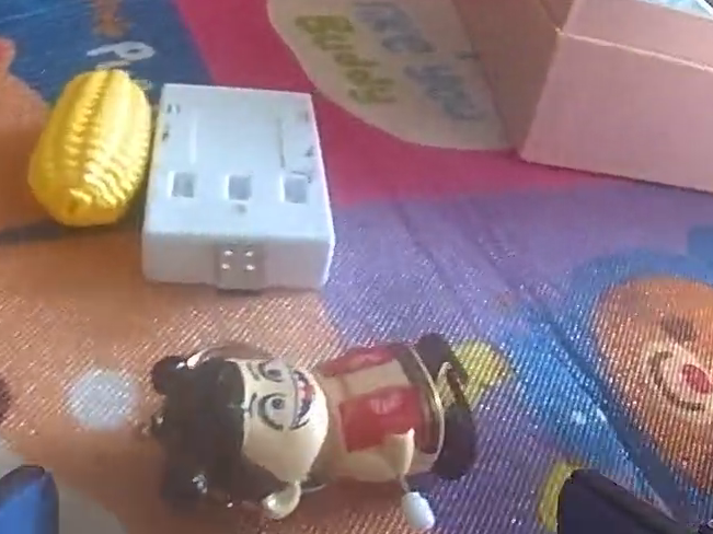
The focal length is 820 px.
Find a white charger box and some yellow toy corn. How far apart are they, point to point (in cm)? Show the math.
White charger box: at (237, 210), depth: about 21.0 cm
Yellow toy corn: at (91, 155), depth: about 20.6 cm
Offset in the image plane: about 4.1 cm
Depth offset = 21.0 - 20.6 = 0.4 cm
Straight-line distance = sqrt(offset in the image plane^2 + depth offset^2) = sqrt(4.1^2 + 0.4^2) = 4.1 cm
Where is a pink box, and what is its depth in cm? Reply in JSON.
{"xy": [602, 81], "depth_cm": 25.7}
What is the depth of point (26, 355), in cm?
18.7
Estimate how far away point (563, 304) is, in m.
0.228
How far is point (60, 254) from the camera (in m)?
0.215
